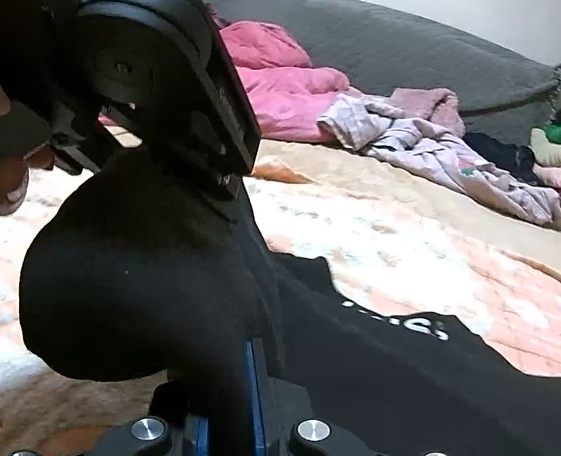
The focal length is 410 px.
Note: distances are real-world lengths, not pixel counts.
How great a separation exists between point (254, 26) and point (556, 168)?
4.831ft

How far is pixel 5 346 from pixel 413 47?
2.094m

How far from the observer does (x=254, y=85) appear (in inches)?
38.19

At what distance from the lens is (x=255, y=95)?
3.103 ft

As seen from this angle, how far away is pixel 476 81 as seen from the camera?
1756 mm

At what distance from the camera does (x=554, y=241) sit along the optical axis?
0.776m

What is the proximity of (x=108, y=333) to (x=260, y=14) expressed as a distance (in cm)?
220.9

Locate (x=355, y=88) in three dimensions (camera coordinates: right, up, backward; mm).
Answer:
(379, 683, -1884)

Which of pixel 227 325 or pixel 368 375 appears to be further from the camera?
pixel 368 375

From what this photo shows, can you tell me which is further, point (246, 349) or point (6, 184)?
point (246, 349)

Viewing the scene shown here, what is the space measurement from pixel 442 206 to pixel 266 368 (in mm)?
713

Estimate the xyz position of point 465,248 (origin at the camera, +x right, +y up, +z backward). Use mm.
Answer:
(272, -26, -545)

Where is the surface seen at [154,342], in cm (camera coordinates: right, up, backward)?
(-3.0, -2.7, -9.0)

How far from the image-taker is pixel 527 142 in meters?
1.723

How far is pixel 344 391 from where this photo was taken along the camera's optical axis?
209 mm

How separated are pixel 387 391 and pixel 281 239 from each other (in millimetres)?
188

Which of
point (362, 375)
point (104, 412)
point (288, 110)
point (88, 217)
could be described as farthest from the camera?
point (288, 110)

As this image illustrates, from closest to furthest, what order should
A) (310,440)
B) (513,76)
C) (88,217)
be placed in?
(310,440) < (88,217) < (513,76)

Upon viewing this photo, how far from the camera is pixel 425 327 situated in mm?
290

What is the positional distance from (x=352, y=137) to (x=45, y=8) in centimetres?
95.3

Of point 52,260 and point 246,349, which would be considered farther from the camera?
point 246,349

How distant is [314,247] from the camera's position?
1.252 feet

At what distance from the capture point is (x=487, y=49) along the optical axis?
1.778 m
